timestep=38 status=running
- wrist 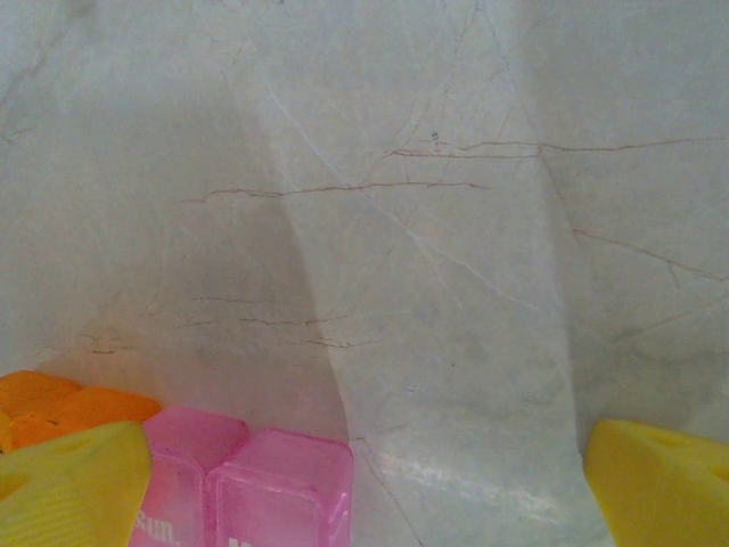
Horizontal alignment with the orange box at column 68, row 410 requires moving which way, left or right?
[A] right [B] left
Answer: [B] left
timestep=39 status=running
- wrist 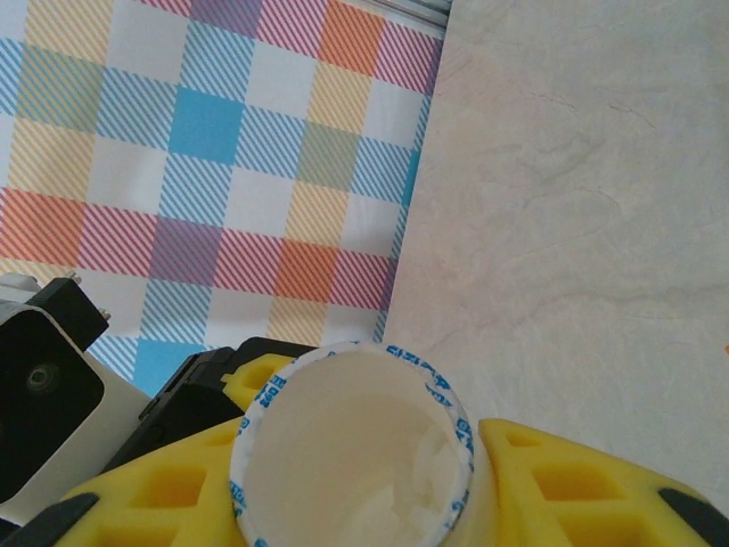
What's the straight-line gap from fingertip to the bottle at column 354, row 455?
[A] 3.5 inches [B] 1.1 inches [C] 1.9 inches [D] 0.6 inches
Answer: [D] 0.6 inches
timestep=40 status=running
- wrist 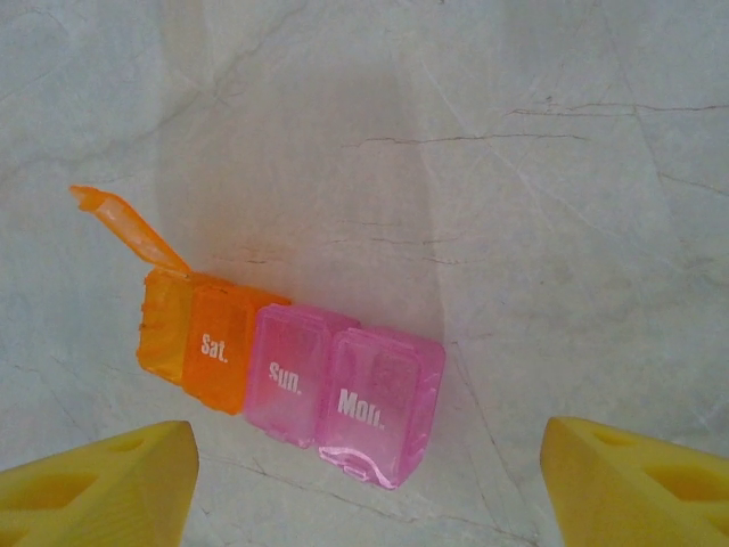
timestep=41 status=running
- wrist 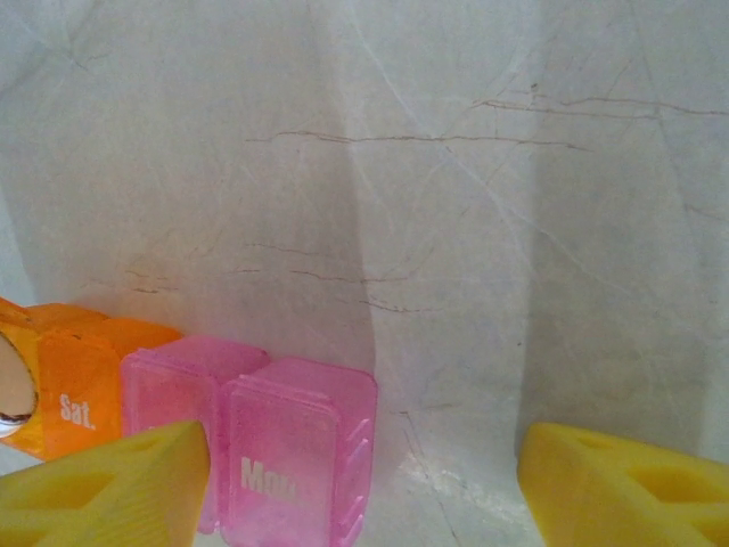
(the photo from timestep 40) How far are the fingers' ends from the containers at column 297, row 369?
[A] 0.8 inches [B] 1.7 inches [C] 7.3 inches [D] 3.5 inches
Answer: [B] 1.7 inches
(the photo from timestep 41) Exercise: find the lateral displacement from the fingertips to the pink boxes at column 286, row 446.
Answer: Left: 0.6 inches.
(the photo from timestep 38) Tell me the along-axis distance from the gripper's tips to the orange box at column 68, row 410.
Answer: 0.7 inches.
